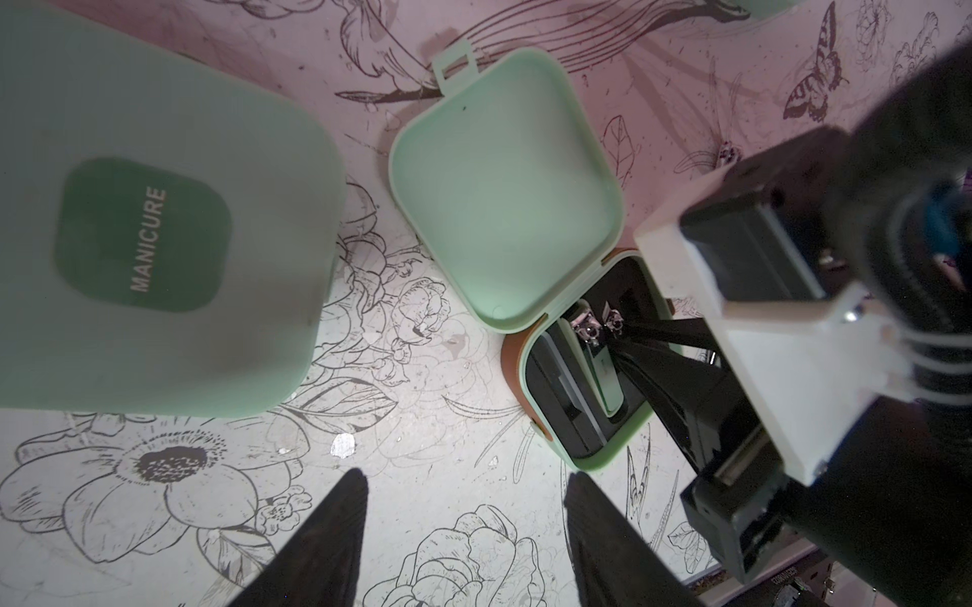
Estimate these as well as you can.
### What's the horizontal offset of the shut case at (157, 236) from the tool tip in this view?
Estimate: 9.6 cm to the left.

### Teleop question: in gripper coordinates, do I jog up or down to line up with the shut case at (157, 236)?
Shift up.

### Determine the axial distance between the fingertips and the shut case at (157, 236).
Still 4.0 cm.

